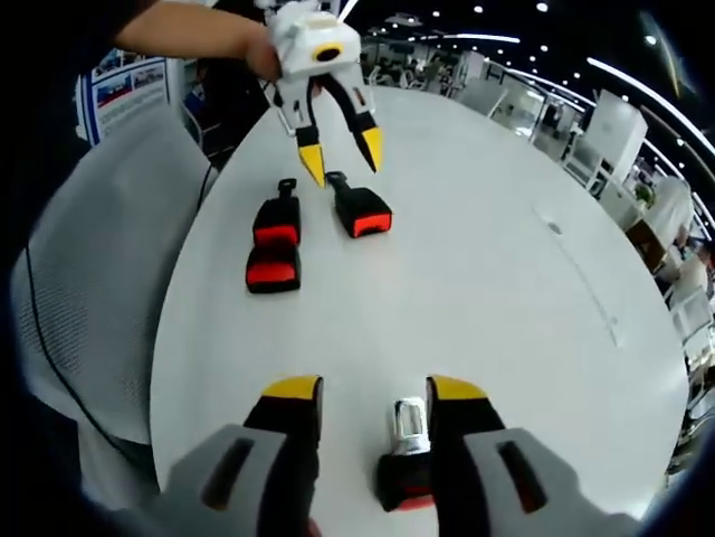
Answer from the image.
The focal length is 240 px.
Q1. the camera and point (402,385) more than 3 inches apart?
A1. yes

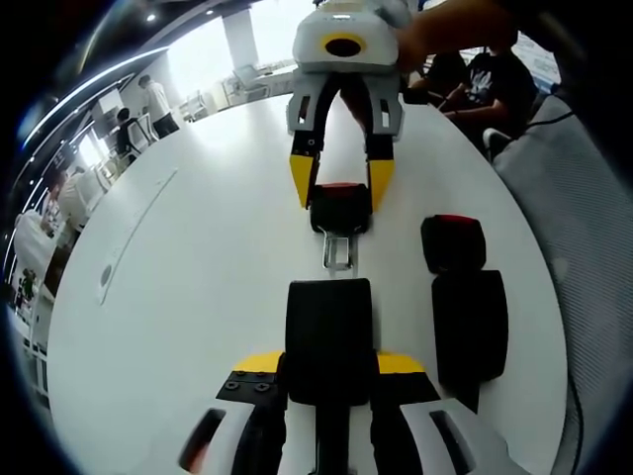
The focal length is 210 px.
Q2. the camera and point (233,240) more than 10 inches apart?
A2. no

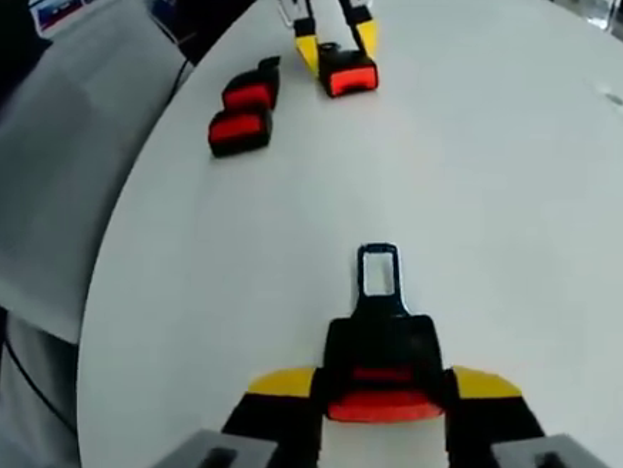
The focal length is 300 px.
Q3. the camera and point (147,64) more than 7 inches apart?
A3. yes

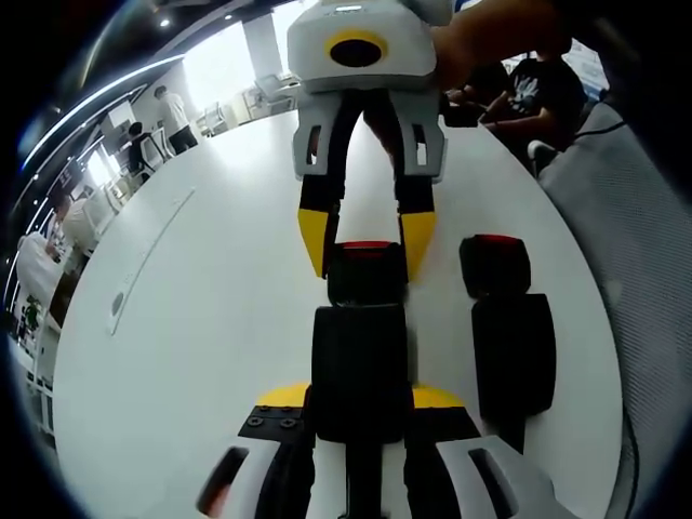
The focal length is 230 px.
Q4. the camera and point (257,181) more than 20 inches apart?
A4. no

